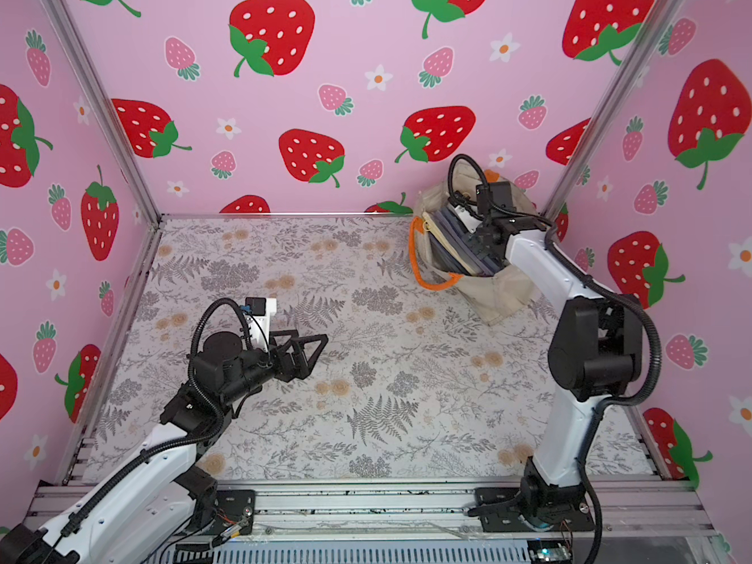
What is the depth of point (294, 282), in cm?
108.5
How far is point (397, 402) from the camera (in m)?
0.886
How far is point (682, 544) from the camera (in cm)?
72.9
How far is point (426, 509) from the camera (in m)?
0.769
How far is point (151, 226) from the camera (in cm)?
126.4
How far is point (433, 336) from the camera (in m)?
0.988
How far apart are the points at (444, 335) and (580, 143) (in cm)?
62.2
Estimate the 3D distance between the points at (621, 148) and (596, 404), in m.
0.687
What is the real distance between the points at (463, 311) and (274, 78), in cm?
71.9
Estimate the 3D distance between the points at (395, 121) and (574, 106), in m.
0.435
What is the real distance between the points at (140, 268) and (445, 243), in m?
0.839
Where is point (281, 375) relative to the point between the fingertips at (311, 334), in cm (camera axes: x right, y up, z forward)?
-4.6, -5.3, -8.0
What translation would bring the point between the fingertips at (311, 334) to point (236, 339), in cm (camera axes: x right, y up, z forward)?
-10.6, 2.0, -14.9
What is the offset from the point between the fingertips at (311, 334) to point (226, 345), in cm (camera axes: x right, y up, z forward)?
-11.7, 1.3, -16.0
